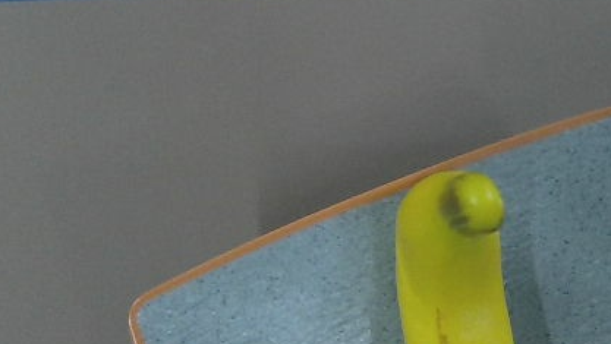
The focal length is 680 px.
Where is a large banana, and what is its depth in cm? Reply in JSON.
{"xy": [449, 275], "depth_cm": 22.1}
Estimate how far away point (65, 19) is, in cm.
31.9
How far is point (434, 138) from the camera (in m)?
0.324
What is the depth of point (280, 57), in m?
0.324
